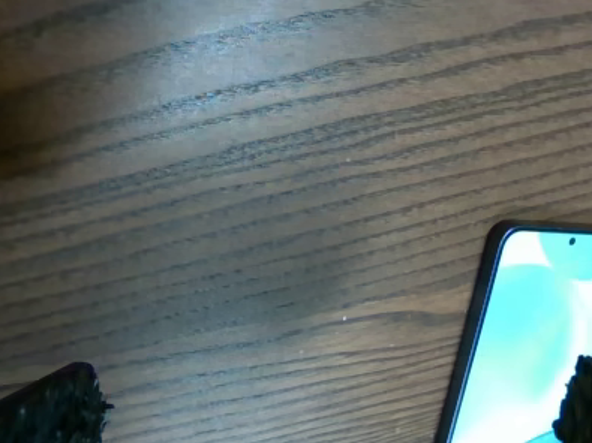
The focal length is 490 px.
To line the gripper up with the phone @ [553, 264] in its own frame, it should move 3.5 inches to the right and 1.3 inches down.
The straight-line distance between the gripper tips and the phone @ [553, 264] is 5.5 inches.
